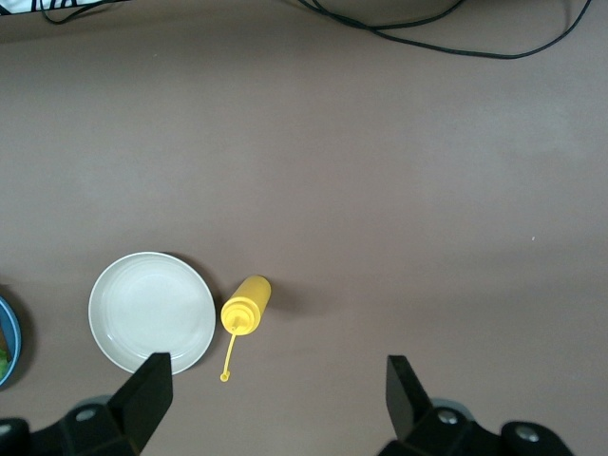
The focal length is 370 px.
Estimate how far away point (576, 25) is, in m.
0.538
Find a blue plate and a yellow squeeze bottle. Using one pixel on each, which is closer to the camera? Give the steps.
Blue plate: pixel (9, 323), depth ≈ 58.5 cm
Yellow squeeze bottle: pixel (243, 309), depth ≈ 43.3 cm
Comparison: 43.3 < 58.5
Answer: yellow squeeze bottle
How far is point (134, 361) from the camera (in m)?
0.581
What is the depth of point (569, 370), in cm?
58.3
